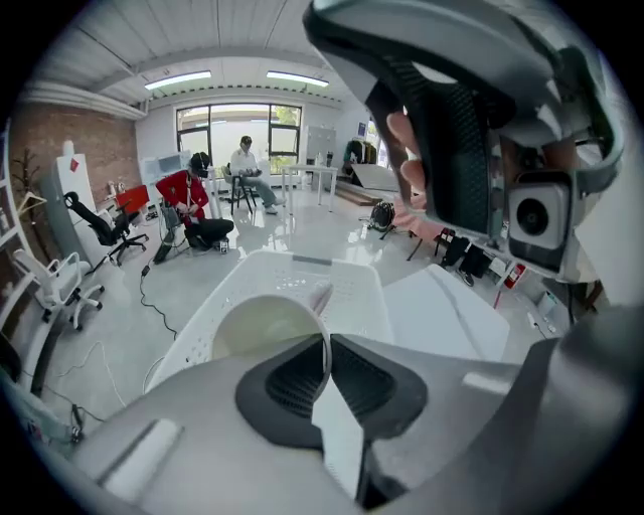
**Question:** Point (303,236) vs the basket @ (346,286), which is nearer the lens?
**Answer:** The basket @ (346,286)

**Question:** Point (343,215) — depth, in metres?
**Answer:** 2.560 metres

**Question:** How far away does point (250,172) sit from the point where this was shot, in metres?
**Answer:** 2.015 metres

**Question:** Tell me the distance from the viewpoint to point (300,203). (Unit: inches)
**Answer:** 116.4 inches

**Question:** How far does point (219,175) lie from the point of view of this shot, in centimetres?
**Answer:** 350.9 centimetres

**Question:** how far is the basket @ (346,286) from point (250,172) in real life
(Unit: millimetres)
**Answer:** 2503 millimetres

